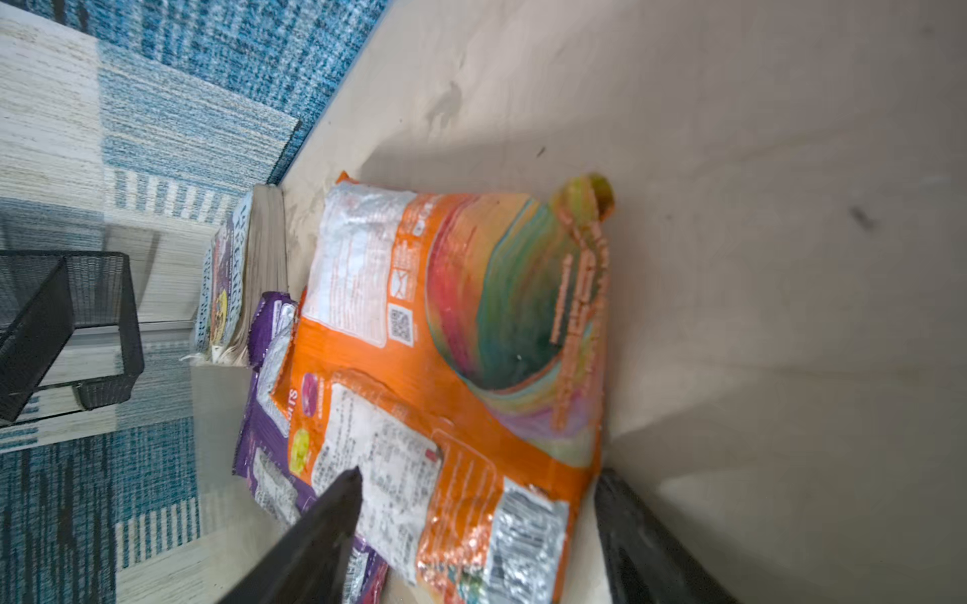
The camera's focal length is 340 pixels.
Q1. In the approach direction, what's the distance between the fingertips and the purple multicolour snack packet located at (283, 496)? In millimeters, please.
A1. approximately 61 millimeters

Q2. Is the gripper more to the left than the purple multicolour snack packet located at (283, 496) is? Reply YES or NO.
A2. NO

